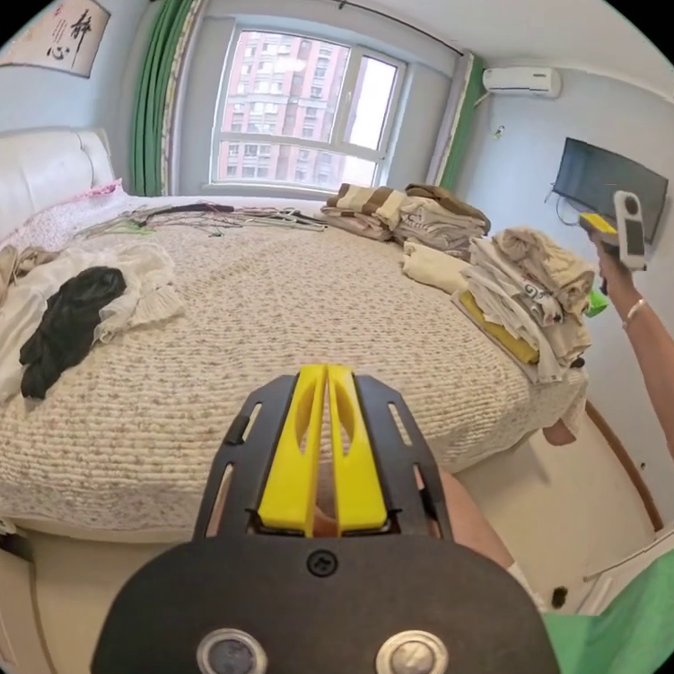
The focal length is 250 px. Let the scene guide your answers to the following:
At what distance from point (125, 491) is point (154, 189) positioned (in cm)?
238.7

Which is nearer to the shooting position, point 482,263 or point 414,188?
point 482,263

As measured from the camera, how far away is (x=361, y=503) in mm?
60

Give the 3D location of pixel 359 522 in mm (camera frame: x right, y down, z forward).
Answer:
(6, 48, 55)

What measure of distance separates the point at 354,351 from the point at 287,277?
292 mm

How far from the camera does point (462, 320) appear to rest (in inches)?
23.28

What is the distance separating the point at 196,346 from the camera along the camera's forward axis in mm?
354

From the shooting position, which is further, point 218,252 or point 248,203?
point 248,203

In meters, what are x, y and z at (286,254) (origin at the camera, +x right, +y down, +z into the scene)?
(-0.150, -0.252, 0.746)

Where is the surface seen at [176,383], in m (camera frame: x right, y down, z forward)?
(-0.211, 0.057, 0.290)

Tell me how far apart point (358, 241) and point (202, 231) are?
0.615 m

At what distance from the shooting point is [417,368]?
413 mm

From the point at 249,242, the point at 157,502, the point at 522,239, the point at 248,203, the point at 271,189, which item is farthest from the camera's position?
the point at 271,189

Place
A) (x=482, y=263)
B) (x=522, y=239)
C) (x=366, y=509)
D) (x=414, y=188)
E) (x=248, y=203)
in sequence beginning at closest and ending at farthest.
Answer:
(x=366, y=509), (x=522, y=239), (x=482, y=263), (x=414, y=188), (x=248, y=203)

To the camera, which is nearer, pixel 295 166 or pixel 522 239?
pixel 522 239

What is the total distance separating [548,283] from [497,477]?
0.907 m

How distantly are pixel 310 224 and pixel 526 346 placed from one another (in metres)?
0.947

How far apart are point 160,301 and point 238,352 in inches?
7.72

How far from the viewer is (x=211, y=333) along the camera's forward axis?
386mm

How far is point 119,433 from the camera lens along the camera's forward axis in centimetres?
21.6

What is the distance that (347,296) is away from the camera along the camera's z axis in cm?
58.1

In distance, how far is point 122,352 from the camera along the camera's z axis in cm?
29.3

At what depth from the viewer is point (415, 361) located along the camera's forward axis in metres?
0.430
